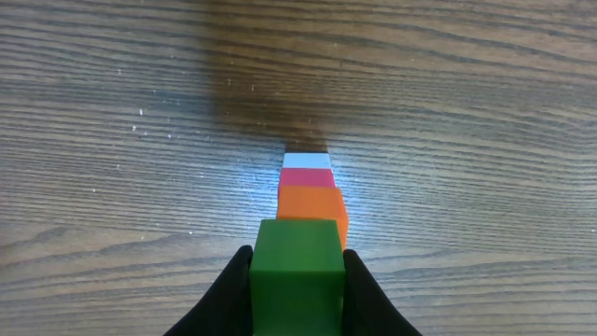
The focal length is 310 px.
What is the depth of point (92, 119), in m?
0.172
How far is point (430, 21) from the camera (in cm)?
15.3
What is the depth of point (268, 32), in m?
0.156
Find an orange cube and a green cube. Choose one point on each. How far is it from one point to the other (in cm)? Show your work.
Orange cube: pixel (305, 202), depth: about 11.5 cm
Green cube: pixel (297, 272), depth: about 7.8 cm
Difference in the image plane: about 1.5 cm
Depth difference = 11.5 - 7.8 = 3.7 cm
Distance = sqrt(difference in the image plane^2 + depth difference^2) = sqrt(1.5^2 + 3.7^2) = 4.0 cm
